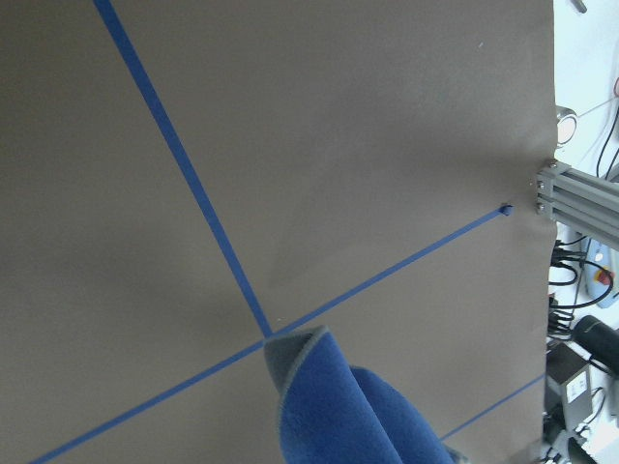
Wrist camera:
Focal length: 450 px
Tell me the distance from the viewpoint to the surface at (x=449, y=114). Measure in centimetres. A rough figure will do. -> ~46 centimetres
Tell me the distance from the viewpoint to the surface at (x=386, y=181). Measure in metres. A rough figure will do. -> ~0.47 metres
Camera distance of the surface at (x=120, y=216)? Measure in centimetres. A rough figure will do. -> ~37 centimetres
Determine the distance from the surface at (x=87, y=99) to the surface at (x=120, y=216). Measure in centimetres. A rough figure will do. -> ~9 centimetres
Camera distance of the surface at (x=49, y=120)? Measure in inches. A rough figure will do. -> ~13 inches
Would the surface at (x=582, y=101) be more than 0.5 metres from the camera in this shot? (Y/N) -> Y
